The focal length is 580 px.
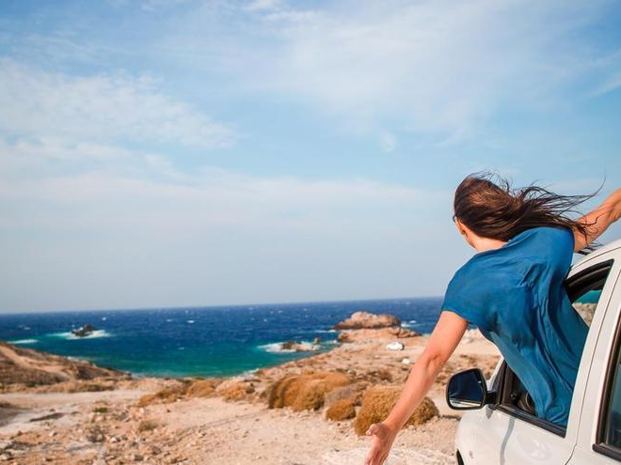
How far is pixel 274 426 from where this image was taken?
12.7 m

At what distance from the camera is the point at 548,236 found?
2.32 metres

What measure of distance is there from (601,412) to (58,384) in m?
27.4

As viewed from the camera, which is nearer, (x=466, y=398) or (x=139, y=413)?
(x=466, y=398)

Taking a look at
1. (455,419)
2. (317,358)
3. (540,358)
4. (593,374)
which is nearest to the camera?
(593,374)

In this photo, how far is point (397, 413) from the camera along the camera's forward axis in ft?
6.74

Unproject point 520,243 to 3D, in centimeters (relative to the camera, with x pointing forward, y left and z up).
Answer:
(227, -82, -4)

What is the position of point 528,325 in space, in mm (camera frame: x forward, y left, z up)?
(2108, -793, -339)

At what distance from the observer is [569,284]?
2.33 meters

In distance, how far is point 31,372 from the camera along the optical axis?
97.4 ft

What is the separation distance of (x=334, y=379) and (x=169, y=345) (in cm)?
5784

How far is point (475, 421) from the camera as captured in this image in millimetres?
2919

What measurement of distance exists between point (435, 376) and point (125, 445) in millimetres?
11231

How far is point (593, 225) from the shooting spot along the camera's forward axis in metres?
2.80

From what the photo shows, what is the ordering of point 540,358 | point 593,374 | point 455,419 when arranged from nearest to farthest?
1. point 593,374
2. point 540,358
3. point 455,419

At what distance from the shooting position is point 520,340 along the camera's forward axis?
2.14m

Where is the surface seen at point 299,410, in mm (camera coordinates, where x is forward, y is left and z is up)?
(13896, 263, -4287)

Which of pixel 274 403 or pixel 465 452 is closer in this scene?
pixel 465 452

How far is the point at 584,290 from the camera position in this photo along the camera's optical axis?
2.31m

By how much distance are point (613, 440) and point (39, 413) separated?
18.6 m

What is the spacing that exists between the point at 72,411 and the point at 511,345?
59.3 ft

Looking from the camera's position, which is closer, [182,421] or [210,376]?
[182,421]

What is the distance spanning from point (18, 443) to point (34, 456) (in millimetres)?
1799
